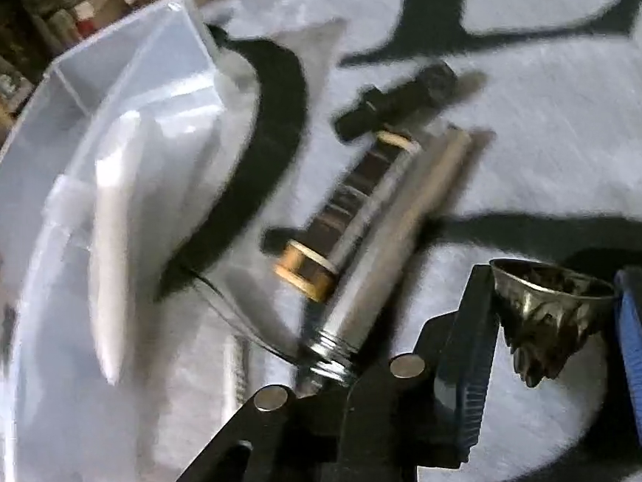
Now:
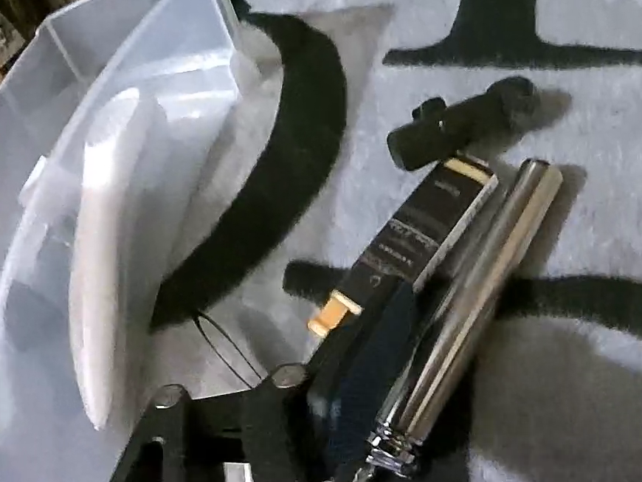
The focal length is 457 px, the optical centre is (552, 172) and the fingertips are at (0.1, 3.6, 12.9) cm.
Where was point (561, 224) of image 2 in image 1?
[470, 174]
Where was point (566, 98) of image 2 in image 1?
[480, 74]
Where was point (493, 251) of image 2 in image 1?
[408, 201]
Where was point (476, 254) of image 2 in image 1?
[398, 205]
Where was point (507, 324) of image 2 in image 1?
[422, 254]
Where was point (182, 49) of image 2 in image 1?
[172, 76]
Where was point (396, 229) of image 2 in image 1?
[340, 191]
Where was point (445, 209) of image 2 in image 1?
[377, 171]
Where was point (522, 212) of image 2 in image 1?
[434, 169]
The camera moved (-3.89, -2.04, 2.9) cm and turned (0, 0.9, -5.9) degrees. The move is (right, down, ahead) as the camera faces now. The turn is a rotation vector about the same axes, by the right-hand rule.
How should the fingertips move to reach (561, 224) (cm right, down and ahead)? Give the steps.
Same point in image 1: (470, 174)
Lens distortion: small
With the camera's turn undone = (470, 174) rotated by (0, -0.9, 5.9) degrees = (463, 165)
Disparity in x = 463 - 561 = -98 px
Pixels from centre = 463 - 552 = -89 px
Depth = (focal length · move right - pixels from centre · move ahead) / disparity = (457 · (-3.89) - (-89) · 2.9) / (-98) = (-1777.73 - (-258.1)) / (-98) = -1519.63 / (-98) = 15.5 cm
Right of the camera = (x - centre x) · depth / focal length = (561 - 552) · 15.5 / 457 = 0.3 cm
Down from the camera = (y - centre y) · depth / focal length = (224 - 172) · 15.5 / 457 = 1.8 cm
Offset = (right, down, depth) - fingertips = (0.3, 1.8, 15.5) - (0.1, 3.6, 12.9) = (0.2, -1.8, 2.6) cm
Between the fingers? no
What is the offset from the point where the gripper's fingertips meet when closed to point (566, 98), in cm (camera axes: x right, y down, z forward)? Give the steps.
Same point in image 1: (480, 74)
Lens distortion: small
With the camera's turn undone = (480, 74) rotated by (0, -0.9, 5.9) degrees = (483, 66)
Disparity in x = 483 - 566 = -83 px
Pixels from centre = 483 - 552 = -69 px
Depth = (focal length · move right - pixels from centre · move ahead) / disparity = (457 · (-3.89) - (-69) · 2.9) / (-83) = (-1777.73 - (-200.1)) / (-83) = -1577.63 / (-83) = 19.0 cm
Right of the camera = (x - centre x) · depth / focal length = (566 - 552) · 19.0 / 457 = 0.6 cm
Down from the camera = (y - centre y) · depth / focal length = (98 - 172) · 19.0 / 457 = -3.1 cm
Offset = (right, down, depth) - fingertips = (0.6, -3.1, 19.0) - (0.1, 3.6, 12.9) = (0.5, -6.7, 6.1) cm
Between the fingers? no
